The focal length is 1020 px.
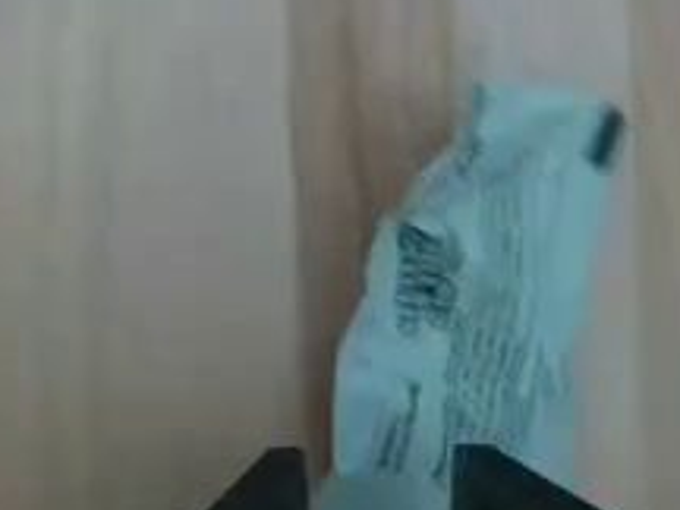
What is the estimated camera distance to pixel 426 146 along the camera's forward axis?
0.398 ft

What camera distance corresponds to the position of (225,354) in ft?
0.363

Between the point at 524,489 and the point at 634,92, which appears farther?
the point at 634,92

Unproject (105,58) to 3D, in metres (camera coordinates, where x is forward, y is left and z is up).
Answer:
(0.107, 0.025, 0.021)

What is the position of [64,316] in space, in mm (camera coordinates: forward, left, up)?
(104, 29, -6)

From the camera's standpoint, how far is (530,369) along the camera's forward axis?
118 millimetres

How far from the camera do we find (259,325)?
112 millimetres

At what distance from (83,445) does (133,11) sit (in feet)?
0.152

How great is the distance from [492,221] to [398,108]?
0.017 meters

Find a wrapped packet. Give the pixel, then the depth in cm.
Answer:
(476,322), 11.5 cm

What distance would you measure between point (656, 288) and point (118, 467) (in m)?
0.072

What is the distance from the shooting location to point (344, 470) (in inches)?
4.31

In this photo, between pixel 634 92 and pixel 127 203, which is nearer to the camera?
pixel 127 203

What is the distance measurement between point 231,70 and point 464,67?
0.095 feet

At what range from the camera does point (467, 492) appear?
9.7cm

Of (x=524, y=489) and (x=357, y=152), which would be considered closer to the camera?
(x=524, y=489)

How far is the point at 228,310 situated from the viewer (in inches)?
4.38

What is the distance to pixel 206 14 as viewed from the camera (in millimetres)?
112
